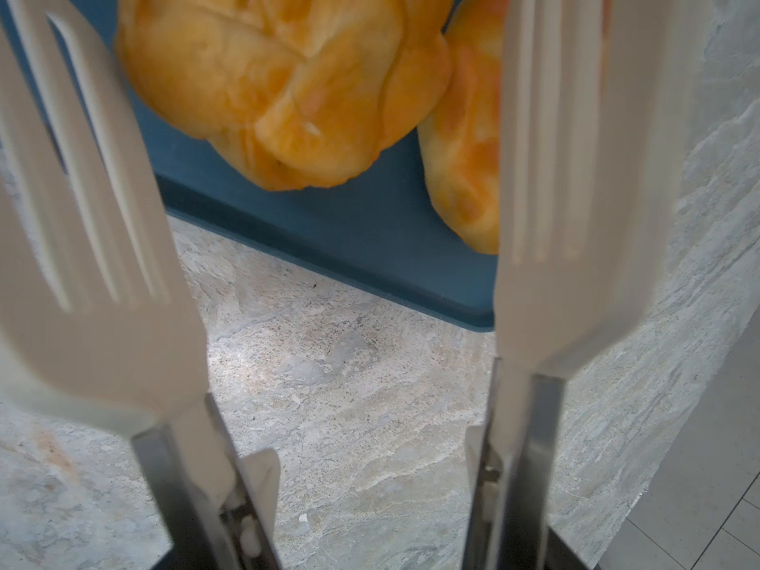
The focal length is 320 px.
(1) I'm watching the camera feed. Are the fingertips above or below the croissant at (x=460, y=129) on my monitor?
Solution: below
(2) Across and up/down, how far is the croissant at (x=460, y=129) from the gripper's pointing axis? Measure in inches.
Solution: 1.5in right and 3.5in up
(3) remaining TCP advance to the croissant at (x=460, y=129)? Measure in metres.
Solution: 0.071m
